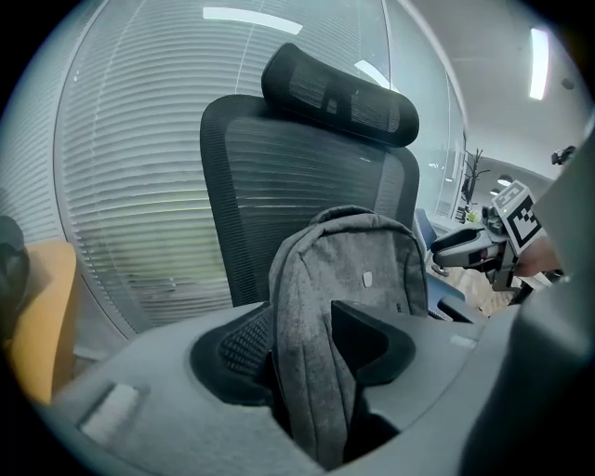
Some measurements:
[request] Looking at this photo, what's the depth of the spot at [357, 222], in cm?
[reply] 19.3
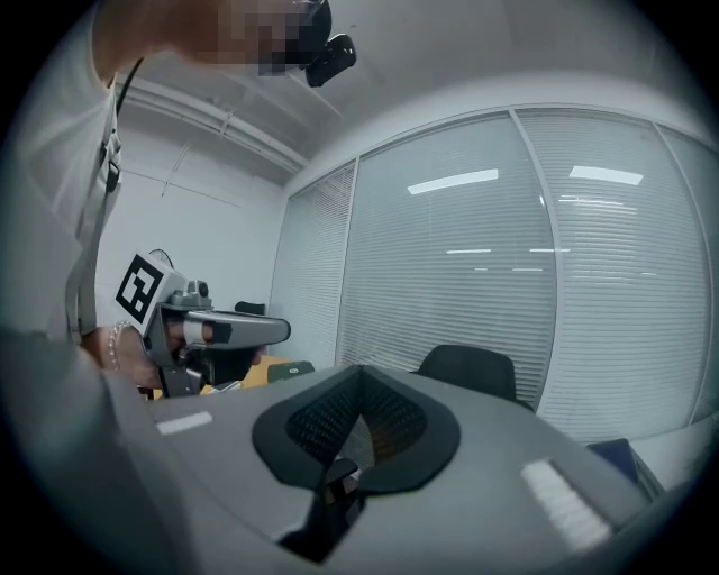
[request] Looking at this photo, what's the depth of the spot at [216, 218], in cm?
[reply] 135.8
